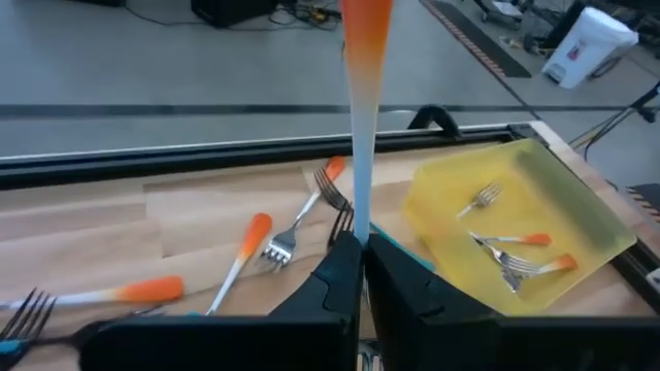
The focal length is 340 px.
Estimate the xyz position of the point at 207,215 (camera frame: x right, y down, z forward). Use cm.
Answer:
(-12.5, 2.7, 33.3)

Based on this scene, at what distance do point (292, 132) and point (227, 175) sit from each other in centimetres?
138.5

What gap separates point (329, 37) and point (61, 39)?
5.452 ft

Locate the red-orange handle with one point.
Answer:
[363, 93]

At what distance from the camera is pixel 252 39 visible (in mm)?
2213

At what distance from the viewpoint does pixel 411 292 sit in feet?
0.219

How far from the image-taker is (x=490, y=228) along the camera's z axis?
0.441 m

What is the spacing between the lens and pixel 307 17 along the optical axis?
2.667 m

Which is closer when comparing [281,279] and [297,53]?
[281,279]

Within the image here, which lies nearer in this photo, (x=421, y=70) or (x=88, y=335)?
(x=88, y=335)

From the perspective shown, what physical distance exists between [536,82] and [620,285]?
342.9 cm

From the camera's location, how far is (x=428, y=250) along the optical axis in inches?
15.22

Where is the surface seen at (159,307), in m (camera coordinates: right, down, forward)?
(-0.140, 0.096, 0.267)

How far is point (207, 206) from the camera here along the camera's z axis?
0.340 metres

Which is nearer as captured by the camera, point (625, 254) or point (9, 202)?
point (9, 202)

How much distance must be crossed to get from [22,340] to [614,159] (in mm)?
3334

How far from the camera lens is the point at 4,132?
1251 mm

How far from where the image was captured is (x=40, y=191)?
0.981 feet
